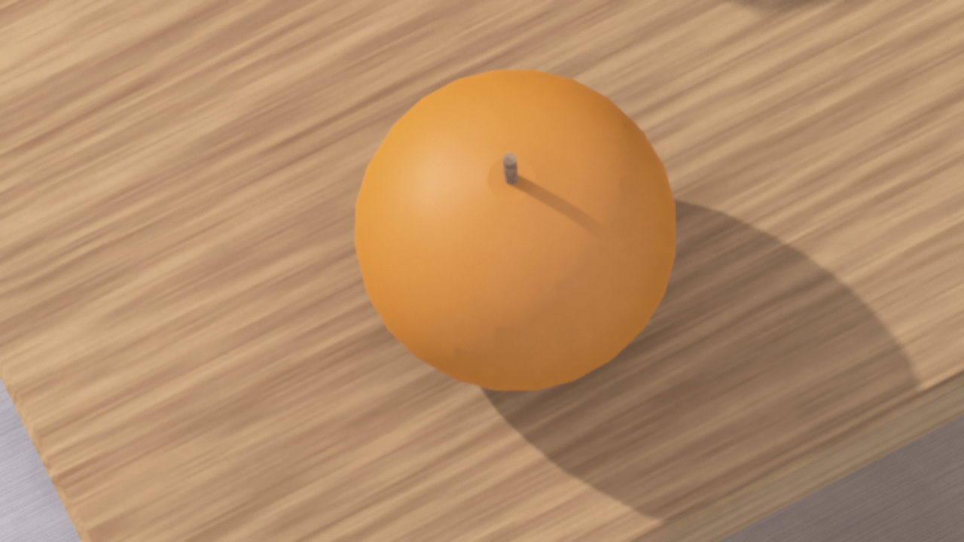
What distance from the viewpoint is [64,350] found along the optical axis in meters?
0.69

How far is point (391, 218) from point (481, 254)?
20 mm

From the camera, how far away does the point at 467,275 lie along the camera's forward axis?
2.097ft

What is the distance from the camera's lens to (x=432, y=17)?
71.2 cm

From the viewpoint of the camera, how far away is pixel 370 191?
65.5cm

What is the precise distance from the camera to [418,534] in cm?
67.7

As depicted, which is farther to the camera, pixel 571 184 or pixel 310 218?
pixel 310 218

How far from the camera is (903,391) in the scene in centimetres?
68.3

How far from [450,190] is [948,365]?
0.365 ft

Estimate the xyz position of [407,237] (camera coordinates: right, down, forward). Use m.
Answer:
(-0.014, -0.006, 0.644)

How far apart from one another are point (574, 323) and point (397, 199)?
40 millimetres

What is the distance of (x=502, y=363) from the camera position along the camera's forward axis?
25.56 inches

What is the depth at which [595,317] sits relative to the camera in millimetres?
645

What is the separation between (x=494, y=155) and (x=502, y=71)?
0.03 m

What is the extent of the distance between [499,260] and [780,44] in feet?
0.33

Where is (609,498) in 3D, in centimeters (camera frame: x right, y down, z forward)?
(2.5, 4.4, 67.8)

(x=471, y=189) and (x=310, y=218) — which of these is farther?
(x=310, y=218)

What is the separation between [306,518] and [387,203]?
70mm

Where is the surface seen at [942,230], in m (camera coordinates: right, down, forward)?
(0.091, -0.008, 0.693)

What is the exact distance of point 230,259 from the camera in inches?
27.43
